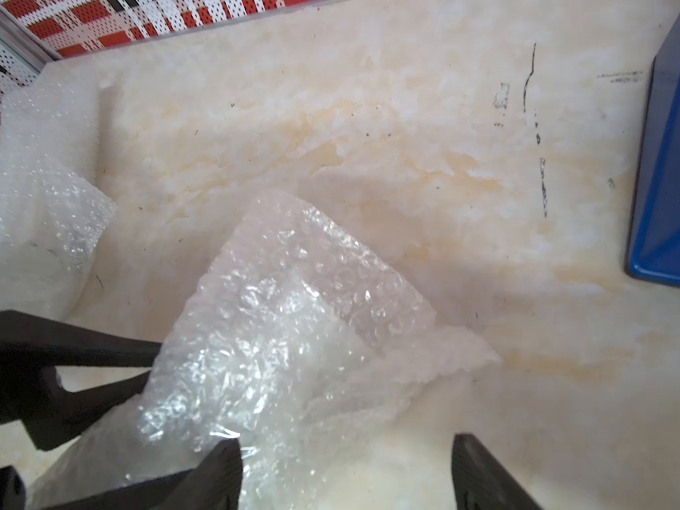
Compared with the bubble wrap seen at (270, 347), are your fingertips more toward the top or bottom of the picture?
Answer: bottom
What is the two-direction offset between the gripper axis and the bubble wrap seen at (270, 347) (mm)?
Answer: 32 mm left / 3 mm up
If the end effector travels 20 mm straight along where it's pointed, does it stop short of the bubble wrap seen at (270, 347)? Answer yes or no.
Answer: yes
